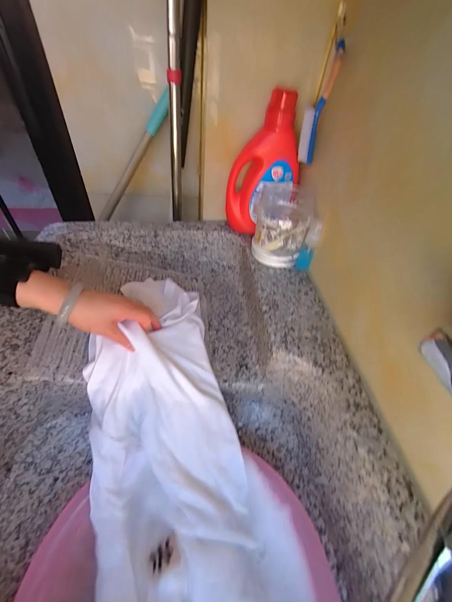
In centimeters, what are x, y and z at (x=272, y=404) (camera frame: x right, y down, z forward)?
(8.5, 18.9, 46.9)

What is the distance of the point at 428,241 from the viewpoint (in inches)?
25.95

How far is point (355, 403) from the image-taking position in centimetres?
32.1

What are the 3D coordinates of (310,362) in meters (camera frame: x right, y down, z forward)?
(0.117, 0.087, 0.362)

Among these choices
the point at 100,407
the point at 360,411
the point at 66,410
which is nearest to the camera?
the point at 360,411

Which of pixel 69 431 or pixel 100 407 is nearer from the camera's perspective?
pixel 100 407

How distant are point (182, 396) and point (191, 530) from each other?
0.160 metres

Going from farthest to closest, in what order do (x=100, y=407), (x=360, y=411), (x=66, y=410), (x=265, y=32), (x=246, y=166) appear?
(x=265, y=32) > (x=246, y=166) > (x=66, y=410) > (x=100, y=407) > (x=360, y=411)

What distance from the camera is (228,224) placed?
0.590m

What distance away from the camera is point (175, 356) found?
40.6cm

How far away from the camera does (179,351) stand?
41.5 cm

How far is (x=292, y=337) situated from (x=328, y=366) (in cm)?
6.3

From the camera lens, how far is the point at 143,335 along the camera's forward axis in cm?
37.4

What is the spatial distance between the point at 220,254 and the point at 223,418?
371mm

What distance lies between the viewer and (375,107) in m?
0.511

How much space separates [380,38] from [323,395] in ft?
1.751

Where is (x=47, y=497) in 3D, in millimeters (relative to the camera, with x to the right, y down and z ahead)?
(-272, 300, 384)

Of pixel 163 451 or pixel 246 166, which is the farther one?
pixel 246 166

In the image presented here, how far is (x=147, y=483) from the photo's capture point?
34.7 centimetres

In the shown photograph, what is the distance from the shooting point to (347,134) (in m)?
0.563

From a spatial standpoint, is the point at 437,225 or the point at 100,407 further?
the point at 437,225

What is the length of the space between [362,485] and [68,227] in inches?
25.99

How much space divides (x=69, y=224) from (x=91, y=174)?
0.627 metres
